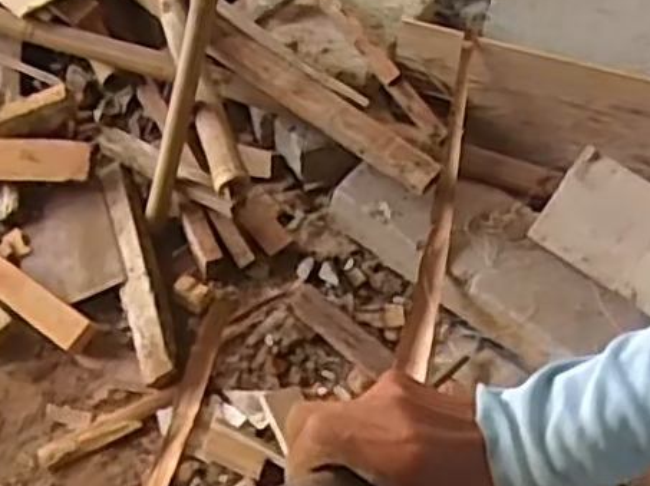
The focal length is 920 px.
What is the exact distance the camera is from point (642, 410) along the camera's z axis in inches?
17.34

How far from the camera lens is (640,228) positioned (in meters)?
1.378

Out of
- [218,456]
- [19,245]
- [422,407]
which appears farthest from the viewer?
[19,245]

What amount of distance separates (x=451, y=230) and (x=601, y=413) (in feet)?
3.410

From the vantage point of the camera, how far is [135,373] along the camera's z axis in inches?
56.57

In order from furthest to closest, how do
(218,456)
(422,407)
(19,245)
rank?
(19,245)
(218,456)
(422,407)

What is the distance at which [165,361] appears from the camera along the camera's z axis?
55.57 inches

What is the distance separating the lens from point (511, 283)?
1.449 meters

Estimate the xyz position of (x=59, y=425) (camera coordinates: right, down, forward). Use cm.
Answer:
(-39.3, 26.9, 141.4)

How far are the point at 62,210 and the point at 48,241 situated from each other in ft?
0.186

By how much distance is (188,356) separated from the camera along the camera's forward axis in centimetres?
140.7

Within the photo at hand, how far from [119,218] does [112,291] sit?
4.89 inches

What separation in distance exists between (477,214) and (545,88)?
0.771 feet

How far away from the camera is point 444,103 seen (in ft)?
5.147

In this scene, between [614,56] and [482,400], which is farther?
[614,56]

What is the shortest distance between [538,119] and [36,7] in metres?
0.883

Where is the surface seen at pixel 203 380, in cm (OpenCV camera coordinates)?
(-18.3, 20.6, 142.1)

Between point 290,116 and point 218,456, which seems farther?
point 290,116

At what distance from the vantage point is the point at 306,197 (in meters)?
1.626

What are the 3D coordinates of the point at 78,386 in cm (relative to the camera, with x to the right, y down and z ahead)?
(-37.4, 21.6, 144.1)

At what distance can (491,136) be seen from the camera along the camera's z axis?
1.629 meters

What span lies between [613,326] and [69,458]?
0.848 m

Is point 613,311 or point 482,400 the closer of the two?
point 482,400
